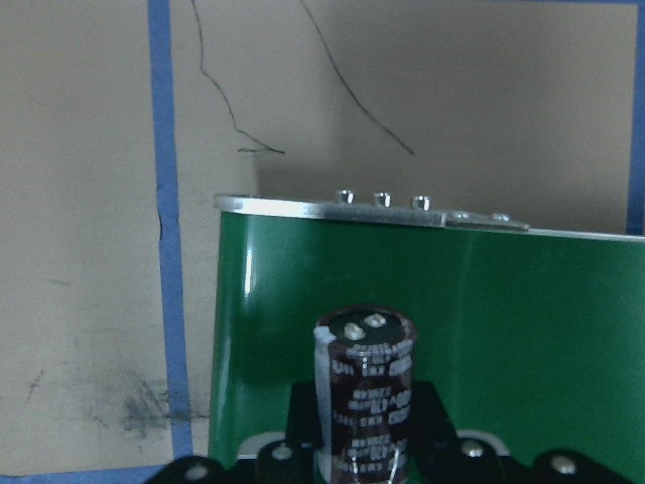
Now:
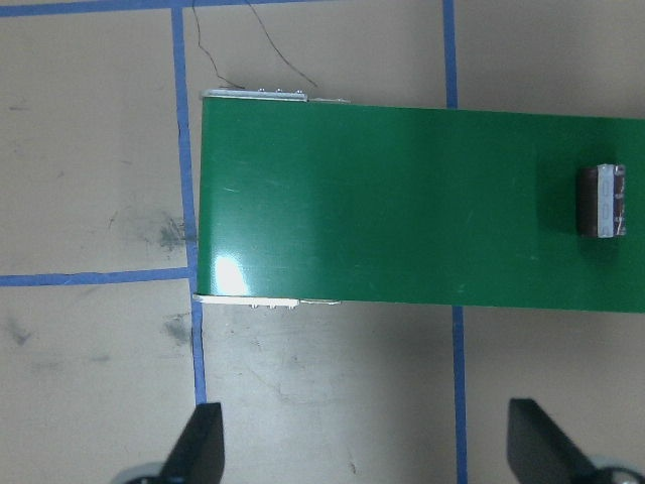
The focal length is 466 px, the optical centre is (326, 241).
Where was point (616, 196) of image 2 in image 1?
out of view
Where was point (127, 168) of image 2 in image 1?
[61, 293]
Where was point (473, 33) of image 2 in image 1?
out of view
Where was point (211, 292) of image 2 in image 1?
out of view
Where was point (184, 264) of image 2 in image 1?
[169, 459]
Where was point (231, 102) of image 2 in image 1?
[285, 222]
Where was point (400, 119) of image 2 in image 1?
[618, 261]
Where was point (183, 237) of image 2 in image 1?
[167, 414]
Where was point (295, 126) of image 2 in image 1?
[416, 273]
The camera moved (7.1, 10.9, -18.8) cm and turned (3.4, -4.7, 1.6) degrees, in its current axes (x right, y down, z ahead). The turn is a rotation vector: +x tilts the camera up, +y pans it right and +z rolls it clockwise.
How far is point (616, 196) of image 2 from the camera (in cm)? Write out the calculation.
Match in image 1: out of view, so can't triangulate
Estimated depth ≈ 34.7 cm
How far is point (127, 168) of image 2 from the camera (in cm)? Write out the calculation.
Match in image 1: (61, 293)
Lens distortion: small
With the camera's turn undone = (61, 293) rotated by (-3.4, 4.7, -1.6) degrees = (109, 325)
Disparity in y = 325 − 168 = 157 px
Pixels from centre = 325 − 241 = 84 px
Depth = (focal length × move down − pixels from centre × move ahead) ÷ disparity = (466 × 10.9 − 84 × (-18.8)) ÷ 157 = (5079.4 − (-1579.2)) ÷ 157 = 6658.6 ÷ 157 = 42.4 cm
